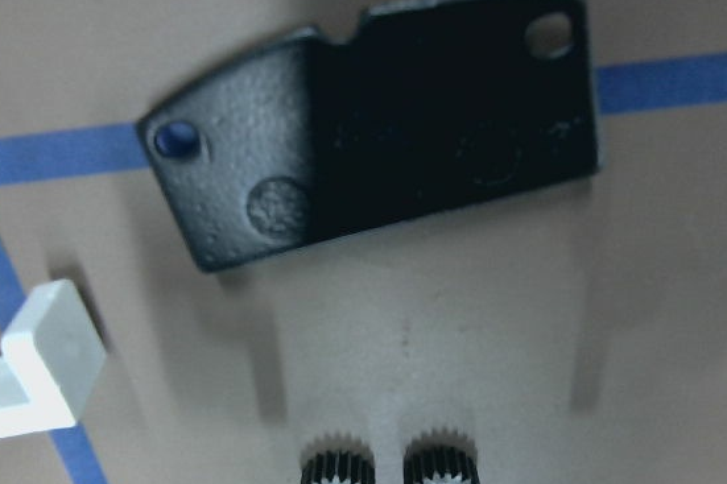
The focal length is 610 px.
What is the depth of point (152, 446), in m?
0.170
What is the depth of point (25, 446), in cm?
17.0
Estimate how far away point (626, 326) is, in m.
0.155
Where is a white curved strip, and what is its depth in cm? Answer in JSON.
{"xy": [38, 376], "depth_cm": 12.8}
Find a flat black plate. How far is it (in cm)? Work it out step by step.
Location: (381, 125)
Edges: (156, 176), (589, 65)
Size in pixels = √((589 − 156)² + (176 − 65)²) = 447 px
True size ≈ 8.8 cm
Distance from the camera = focal length × true size ÷ size in pixels = 610 × 8.8 ÷ 447 = 12.0 cm
